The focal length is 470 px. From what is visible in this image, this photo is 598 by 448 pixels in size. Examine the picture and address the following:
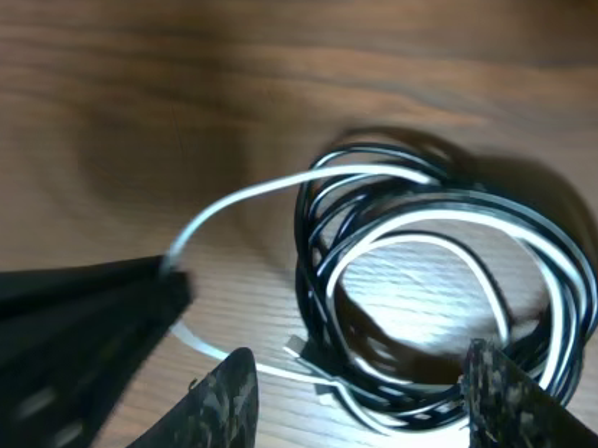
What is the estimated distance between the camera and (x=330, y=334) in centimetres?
21.7

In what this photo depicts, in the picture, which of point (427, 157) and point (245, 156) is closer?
point (427, 157)

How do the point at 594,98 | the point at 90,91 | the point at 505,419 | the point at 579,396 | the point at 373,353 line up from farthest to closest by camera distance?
the point at 90,91
the point at 373,353
the point at 579,396
the point at 594,98
the point at 505,419

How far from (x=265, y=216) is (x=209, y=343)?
0.081 metres

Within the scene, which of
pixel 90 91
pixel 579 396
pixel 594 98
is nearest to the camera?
pixel 594 98

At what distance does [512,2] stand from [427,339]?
0.465ft

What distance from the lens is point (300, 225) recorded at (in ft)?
0.699

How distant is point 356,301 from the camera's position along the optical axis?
0.216 metres

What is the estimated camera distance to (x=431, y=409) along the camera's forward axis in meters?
0.206

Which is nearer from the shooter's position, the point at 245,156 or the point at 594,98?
the point at 594,98

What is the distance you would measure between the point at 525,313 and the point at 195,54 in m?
0.187

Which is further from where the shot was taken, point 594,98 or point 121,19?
point 121,19

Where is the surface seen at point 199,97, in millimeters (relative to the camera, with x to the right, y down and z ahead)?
(-46, -60, 227)

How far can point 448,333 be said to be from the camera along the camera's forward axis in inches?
7.91

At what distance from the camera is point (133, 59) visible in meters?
0.238

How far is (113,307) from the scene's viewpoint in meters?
0.173

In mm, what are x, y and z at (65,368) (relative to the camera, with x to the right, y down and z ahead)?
(-71, 44, 151)

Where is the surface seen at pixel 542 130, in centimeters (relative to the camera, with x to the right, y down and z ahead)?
(9.3, -3.6, 16.9)

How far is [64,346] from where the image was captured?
15.4 centimetres

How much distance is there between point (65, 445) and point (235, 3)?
0.182 metres

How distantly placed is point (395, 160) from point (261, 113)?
66 mm

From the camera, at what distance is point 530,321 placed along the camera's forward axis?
0.185m

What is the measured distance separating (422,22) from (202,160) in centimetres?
12.0
